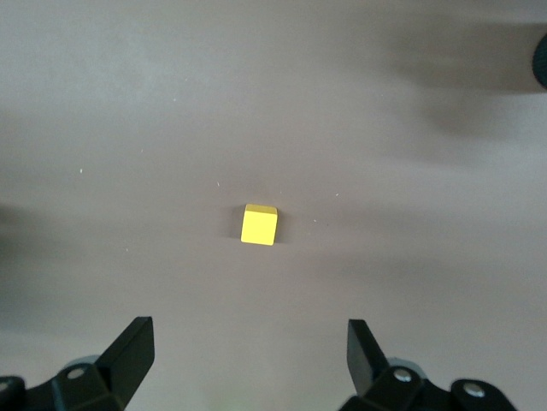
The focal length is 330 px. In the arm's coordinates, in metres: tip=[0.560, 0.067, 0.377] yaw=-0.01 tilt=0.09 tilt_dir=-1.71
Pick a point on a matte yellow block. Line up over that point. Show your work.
Matte yellow block: pixel (261, 217)
Where the gripper would land: (269, 195)
Error right in the picture ≈ -0.011 m
Error up in the picture ≈ -0.025 m
Picture right, in the arm's axes = (cos(yaw), sin(yaw)) = (cos(-0.01), sin(-0.01)) = (1.000, -0.010)
Picture up, in the arm's axes = (-sin(yaw), cos(yaw)) = (0.010, 1.000)
Move = error right × picture right + error up × picture up = -0.011 × (1.000, -0.010) + (-0.025) × (0.010, 1.000) = (-0.011, -0.025) m
New position = tip + move = (0.560, 0.067) + (-0.011, -0.025) = (0.549, 0.042) m
Length of the move = √((-0.011)² + (-0.025)²) = 0.027 m
Lined up to begin with (within 0.02 m)? 0.027 ≥ 0.02, so no
